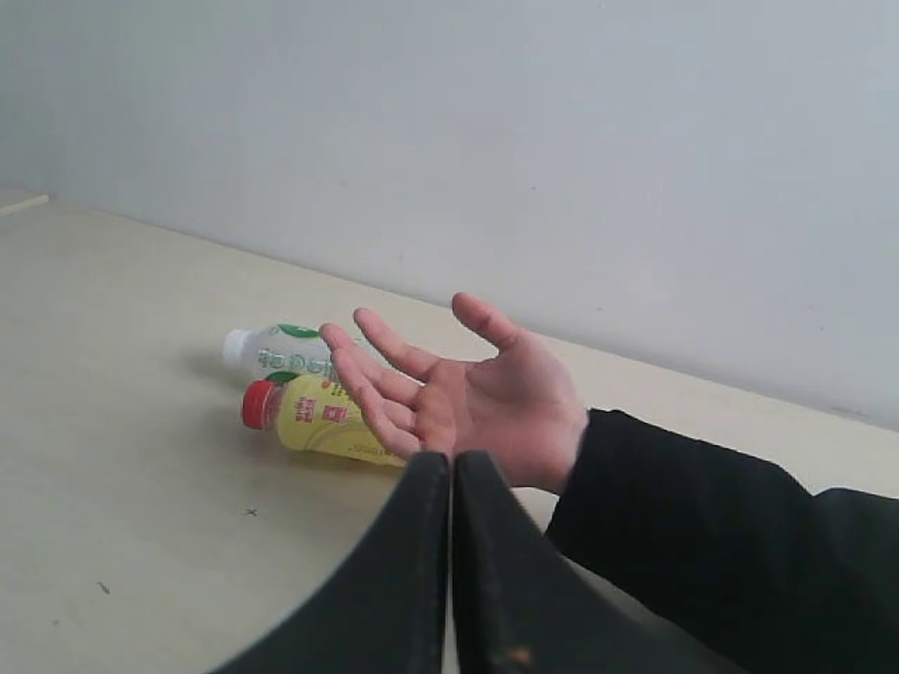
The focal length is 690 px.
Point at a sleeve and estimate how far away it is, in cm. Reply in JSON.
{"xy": [776, 575], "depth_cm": 31.8}
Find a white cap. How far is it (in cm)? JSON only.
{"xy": [232, 350], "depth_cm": 64.1}
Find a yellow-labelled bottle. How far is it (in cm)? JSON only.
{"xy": [311, 410], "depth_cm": 54.6}
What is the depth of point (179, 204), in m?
0.95
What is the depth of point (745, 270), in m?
0.69
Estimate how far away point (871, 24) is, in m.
0.56
